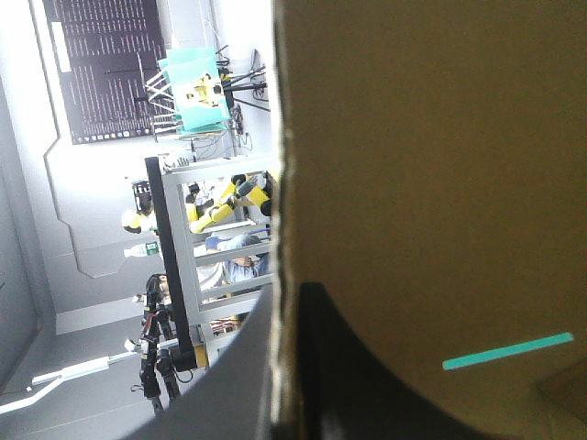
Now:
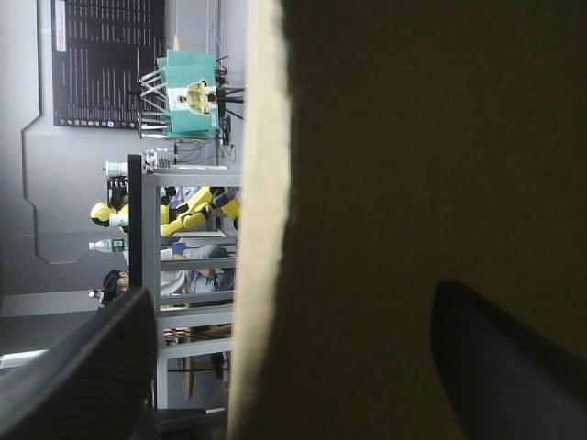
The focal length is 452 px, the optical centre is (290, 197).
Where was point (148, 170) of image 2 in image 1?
[167, 170]
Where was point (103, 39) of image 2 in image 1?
[103, 52]
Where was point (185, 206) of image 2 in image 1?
[211, 201]
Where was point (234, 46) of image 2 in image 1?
[231, 34]
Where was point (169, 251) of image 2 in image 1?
[203, 247]
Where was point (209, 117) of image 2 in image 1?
[219, 109]
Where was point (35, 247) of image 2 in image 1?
[76, 263]
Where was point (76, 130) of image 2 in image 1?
[94, 145]
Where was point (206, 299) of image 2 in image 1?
[247, 286]
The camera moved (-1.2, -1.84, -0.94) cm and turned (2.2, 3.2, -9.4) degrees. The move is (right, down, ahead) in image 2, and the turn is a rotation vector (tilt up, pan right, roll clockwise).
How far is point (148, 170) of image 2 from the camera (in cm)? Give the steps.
In image 1: (167, 170)
Lens distortion: small
Without the rotation = (167, 170) rotated by (-2.2, -3.2, 9.4) degrees = (145, 165)
Disparity in y = 165 − 170 = -5 px, too small to triangulate
Depth by eye ≈ 196.5 cm
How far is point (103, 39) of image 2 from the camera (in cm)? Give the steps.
In image 1: (103, 52)
Lens distortion: small
Without the rotation = (103, 52) rotated by (-2.2, -3.2, 9.4) degrees = (101, 37)
Disparity in x = 101 − 103 = -2 px, too small to triangulate
Depth by eye ≈ 473.4 cm
